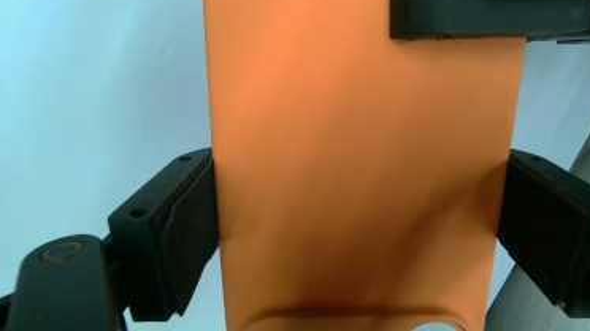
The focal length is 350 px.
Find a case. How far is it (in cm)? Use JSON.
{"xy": [356, 160], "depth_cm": 8.2}
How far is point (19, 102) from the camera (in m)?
0.169
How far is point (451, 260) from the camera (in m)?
0.088
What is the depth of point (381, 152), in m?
0.081
